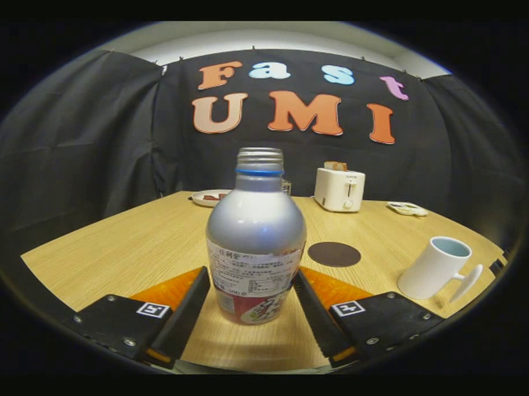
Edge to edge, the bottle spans 3 in.
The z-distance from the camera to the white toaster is 21 in.
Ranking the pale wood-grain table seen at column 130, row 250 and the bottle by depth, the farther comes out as the pale wood-grain table.
